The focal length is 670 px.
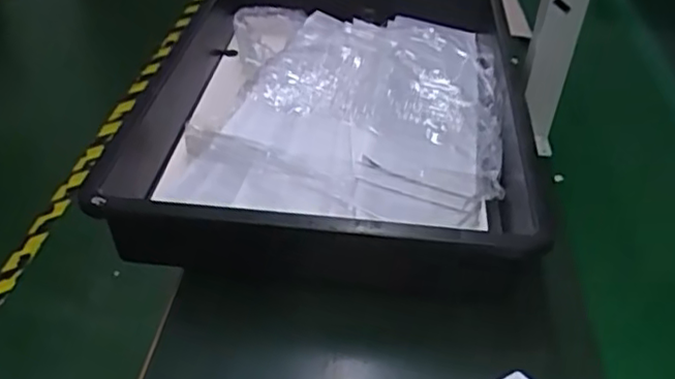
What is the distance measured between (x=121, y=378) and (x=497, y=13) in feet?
4.030

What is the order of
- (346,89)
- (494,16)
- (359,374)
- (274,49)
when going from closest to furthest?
(359,374) < (346,89) < (274,49) < (494,16)

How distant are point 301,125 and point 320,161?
0.106 meters

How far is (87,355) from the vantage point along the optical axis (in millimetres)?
1651

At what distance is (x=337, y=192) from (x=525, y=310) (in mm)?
183

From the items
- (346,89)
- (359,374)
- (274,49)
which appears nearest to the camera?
(359,374)

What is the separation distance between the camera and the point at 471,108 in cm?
68.9

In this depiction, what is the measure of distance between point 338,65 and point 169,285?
41.76 inches

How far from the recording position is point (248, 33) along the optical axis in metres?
0.904

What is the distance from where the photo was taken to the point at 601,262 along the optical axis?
1129mm

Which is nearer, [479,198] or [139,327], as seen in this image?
[479,198]

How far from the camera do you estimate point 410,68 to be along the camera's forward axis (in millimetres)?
724

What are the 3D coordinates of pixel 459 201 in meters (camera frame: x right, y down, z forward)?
(0.110, 0.011, 0.604)

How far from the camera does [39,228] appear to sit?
1.779 metres

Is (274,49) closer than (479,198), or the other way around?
(479,198)

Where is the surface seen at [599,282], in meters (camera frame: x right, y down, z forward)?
(0.448, 0.159, 1.140)

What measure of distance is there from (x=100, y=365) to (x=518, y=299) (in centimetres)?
138.8

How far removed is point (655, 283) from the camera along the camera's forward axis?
3.651 feet

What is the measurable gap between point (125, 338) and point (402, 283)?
1.299 meters

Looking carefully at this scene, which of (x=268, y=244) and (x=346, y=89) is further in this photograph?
(x=346, y=89)

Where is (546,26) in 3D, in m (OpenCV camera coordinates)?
(0.222, -0.173, 0.726)

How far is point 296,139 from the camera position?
66.1cm

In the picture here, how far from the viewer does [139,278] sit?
1661 mm
